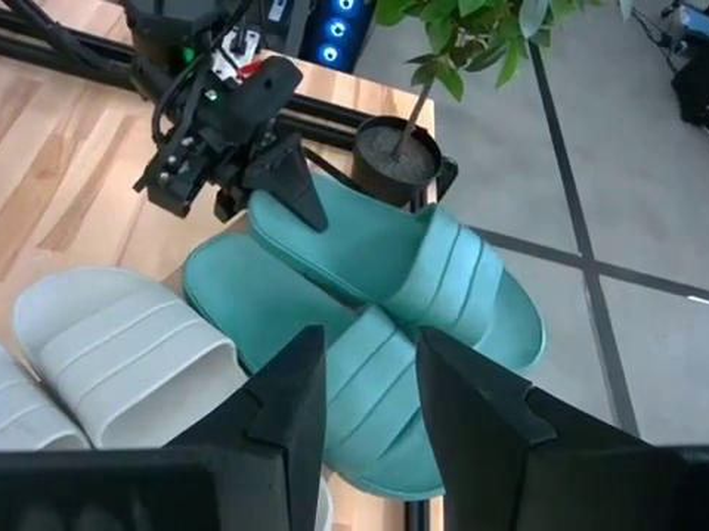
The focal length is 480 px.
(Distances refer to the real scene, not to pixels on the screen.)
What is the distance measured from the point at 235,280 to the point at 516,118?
244.3 cm

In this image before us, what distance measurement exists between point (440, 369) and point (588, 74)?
347.5 cm

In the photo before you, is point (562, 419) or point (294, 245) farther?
point (294, 245)

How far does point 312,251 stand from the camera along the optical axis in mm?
392

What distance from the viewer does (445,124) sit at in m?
2.31

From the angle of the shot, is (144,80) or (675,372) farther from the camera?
(675,372)

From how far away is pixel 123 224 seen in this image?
0.56 m

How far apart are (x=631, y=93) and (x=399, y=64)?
1621 mm

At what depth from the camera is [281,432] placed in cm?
6.3

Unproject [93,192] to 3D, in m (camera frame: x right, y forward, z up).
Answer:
(-0.318, 0.573, 0.089)

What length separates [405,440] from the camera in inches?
12.91

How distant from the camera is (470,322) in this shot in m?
0.36

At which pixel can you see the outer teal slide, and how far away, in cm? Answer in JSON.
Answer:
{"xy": [383, 252], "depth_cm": 40.0}

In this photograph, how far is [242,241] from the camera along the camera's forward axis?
1.266 ft

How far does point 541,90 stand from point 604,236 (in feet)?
3.37

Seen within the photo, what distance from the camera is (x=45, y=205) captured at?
1.786 ft

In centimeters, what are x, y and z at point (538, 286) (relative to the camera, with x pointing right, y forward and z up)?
(70.6, 188.0, -8.2)
